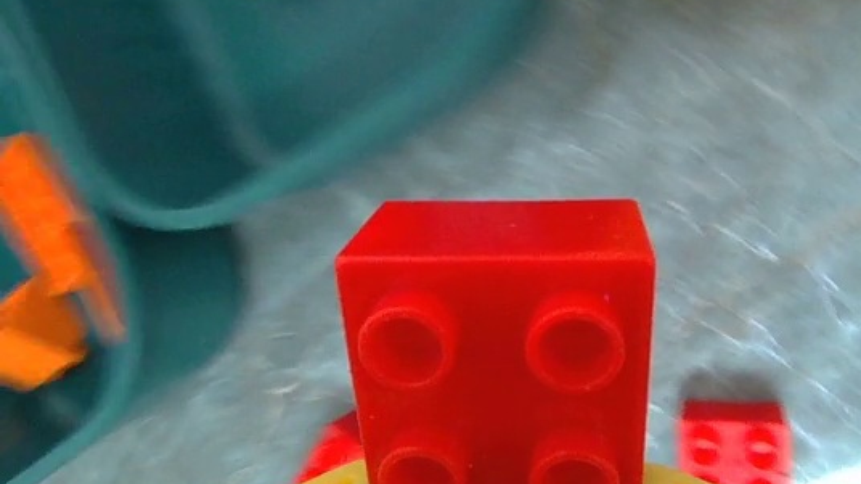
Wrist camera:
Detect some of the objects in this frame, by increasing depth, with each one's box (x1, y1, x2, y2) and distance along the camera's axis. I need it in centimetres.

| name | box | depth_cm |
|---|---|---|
| orange toy brick | [0, 133, 124, 339] | 26.7 |
| orange toy brick | [0, 277, 87, 391] | 27.1 |

